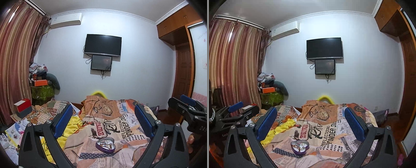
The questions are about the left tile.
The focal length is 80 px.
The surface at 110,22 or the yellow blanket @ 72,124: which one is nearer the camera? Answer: The yellow blanket @ 72,124
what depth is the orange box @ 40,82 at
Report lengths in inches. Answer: 44.4 inches
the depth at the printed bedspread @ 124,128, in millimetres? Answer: 479 millimetres
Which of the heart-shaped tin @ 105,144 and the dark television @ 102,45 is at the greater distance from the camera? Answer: The dark television
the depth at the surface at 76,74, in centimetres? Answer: 160.1 centimetres
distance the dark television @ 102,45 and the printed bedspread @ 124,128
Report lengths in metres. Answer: 1.455 metres
